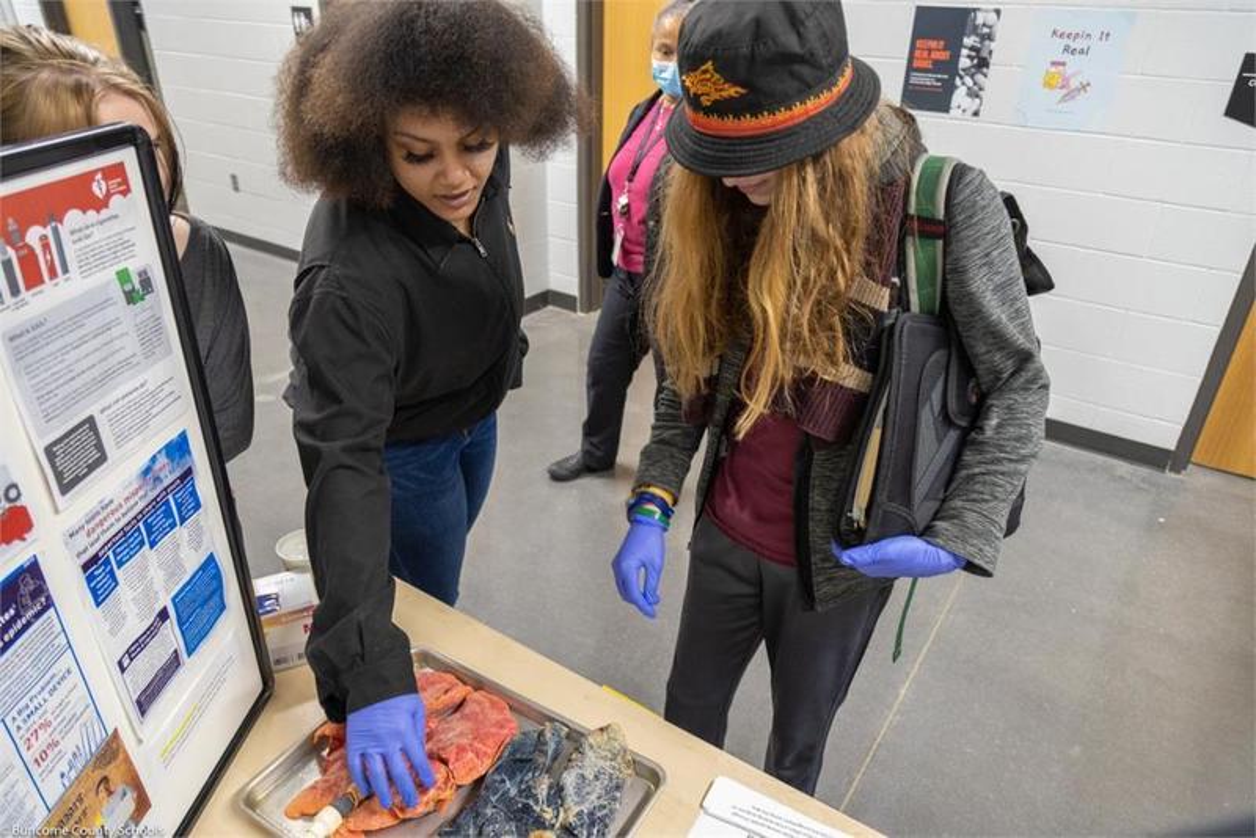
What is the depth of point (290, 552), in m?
1.083
